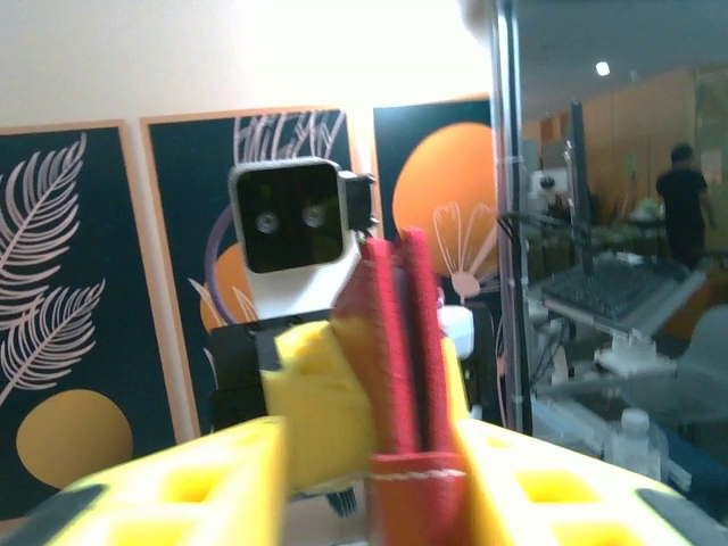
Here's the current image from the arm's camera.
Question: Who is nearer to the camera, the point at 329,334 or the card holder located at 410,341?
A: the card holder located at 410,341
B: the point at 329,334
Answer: A: the card holder located at 410,341

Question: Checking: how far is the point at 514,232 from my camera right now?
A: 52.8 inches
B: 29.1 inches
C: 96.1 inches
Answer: B: 29.1 inches

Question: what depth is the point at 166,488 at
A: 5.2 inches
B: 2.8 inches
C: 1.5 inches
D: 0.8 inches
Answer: B: 2.8 inches

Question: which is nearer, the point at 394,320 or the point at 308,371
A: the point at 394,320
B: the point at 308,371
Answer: A: the point at 394,320

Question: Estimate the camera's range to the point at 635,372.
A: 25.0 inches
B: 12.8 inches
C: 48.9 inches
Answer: C: 48.9 inches

